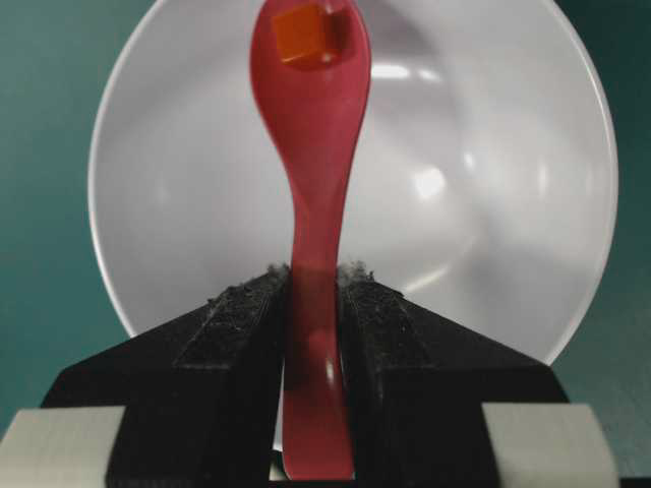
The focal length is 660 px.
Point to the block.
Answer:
(302, 34)

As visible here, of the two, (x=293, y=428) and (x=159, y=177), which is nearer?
(x=293, y=428)

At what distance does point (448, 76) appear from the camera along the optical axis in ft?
0.71

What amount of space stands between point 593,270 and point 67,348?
0.769 ft

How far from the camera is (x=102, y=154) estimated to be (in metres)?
0.20

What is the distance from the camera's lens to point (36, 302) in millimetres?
306

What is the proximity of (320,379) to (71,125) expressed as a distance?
186 millimetres

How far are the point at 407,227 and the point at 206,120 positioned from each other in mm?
80

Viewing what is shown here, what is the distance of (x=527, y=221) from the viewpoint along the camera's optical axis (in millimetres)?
208

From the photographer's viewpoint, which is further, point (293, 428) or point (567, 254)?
point (567, 254)

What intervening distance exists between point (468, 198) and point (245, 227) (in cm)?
8.0

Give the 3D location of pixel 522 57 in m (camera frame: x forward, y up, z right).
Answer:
(0.187, 0.056, 0.057)

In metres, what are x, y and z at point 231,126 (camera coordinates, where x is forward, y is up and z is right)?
(0.227, 0.044, -0.031)

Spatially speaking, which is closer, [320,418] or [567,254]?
[320,418]

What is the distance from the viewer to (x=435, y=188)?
23.4cm

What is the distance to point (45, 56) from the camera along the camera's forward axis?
10.93 inches

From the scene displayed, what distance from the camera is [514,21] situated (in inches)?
7.01

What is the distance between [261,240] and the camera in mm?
245
